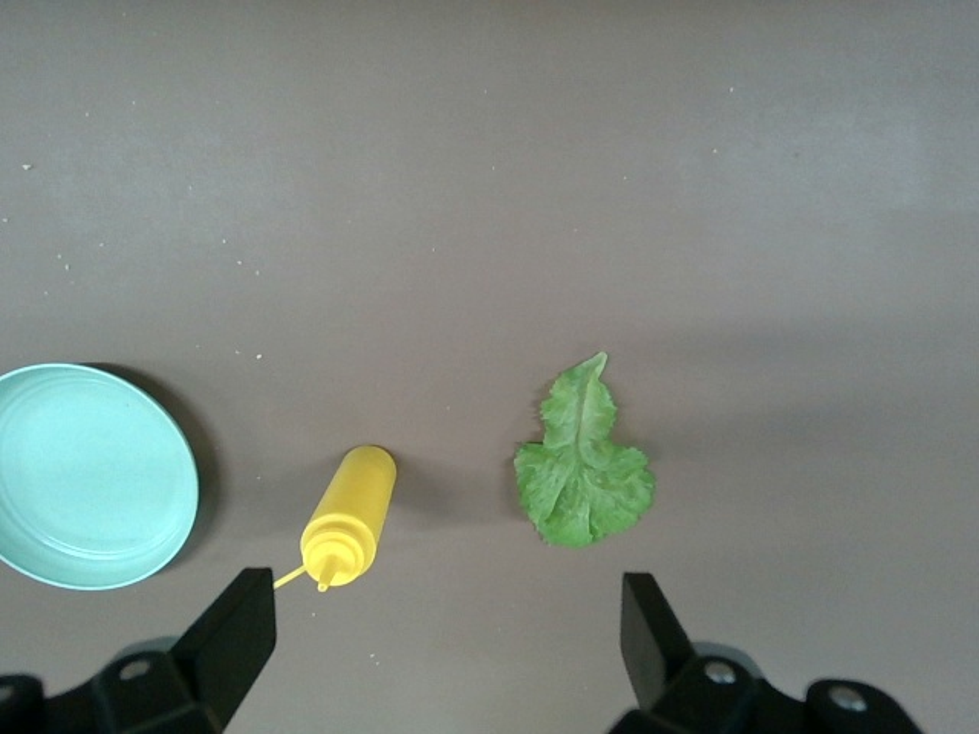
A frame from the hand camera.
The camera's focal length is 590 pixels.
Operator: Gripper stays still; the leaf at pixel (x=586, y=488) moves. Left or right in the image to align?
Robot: Left
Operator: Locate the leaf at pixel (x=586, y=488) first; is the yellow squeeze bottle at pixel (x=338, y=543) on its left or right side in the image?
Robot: Left
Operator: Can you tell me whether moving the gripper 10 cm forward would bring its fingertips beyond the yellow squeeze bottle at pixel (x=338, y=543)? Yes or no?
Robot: No
